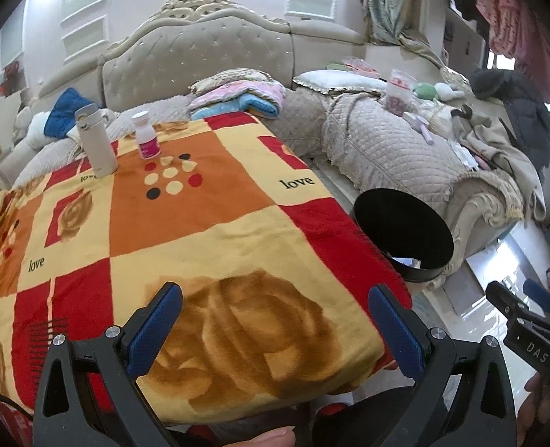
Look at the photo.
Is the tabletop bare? No, a colorful patterned cloth covers it.
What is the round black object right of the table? It looks like an open black bin or bucket.
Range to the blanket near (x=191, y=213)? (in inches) The image puts the blanket near (x=191, y=213) at a depth of 12.3 in.
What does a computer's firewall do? It filters network traffic to block unwanted connections.
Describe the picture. A table with a red, orange and yellow patterned cloth stands before a tufted sofa piled with fabrics and other items, with blue-tipped gripper fingers in the foreground.
